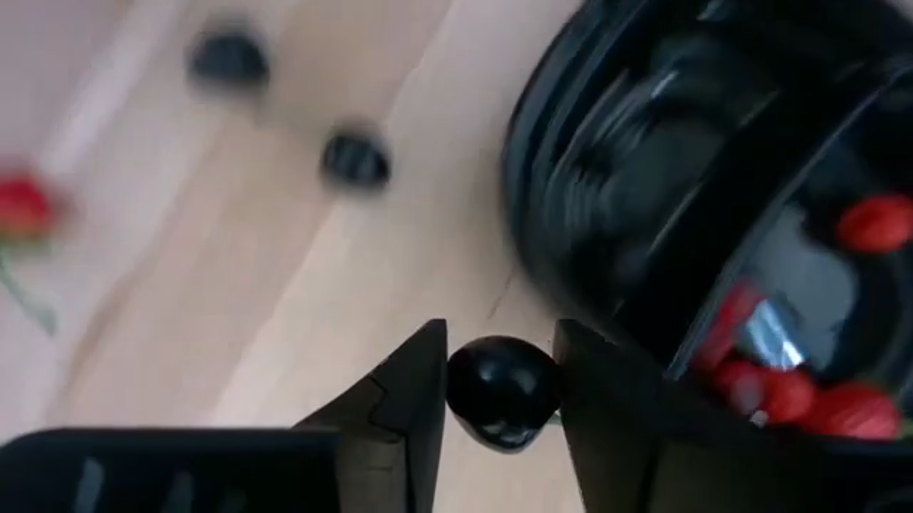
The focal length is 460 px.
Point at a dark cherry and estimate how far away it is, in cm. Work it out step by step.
Location: (502, 372)
Endpoints: (455, 353), (545, 421)
Size in the image = √((545 − 455)² + (421 − 353)²) = 113 px
Physical size ≈ 2.2 cm
Distance = focal length × physical size / size in the image = 460 × 2.2 / 113 = 9.0 cm
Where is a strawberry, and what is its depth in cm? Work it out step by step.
Location: (791, 391)
Endpoints: (788, 371), (788, 422)
Size in the image = 422 − 371 = 51 px
Physical size ≈ 2.0 cm
Distance = focal length × physical size / size in the image = 460 × 2.0 / 51 = 18.0 cm
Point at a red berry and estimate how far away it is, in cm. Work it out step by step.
Location: (876, 223)
Endpoints: (875, 197), (875, 251)
Size in the image = 251 − 197 = 54 px
Physical size ≈ 2.3 cm
Distance = focal length × physical size / size in the image = 460 × 2.3 / 54 = 19.6 cm
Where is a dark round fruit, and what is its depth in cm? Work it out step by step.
Location: (353, 161)
Endpoints: (324, 150), (388, 166)
Size in the image = √((388 − 324)² + (166 − 150)²) = 66 px
Physical size ≈ 2.2 cm
Distance = focal length × physical size / size in the image = 460 × 2.2 / 66 = 15.3 cm
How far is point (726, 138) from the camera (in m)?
0.191
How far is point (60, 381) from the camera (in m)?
0.164
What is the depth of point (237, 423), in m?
0.173
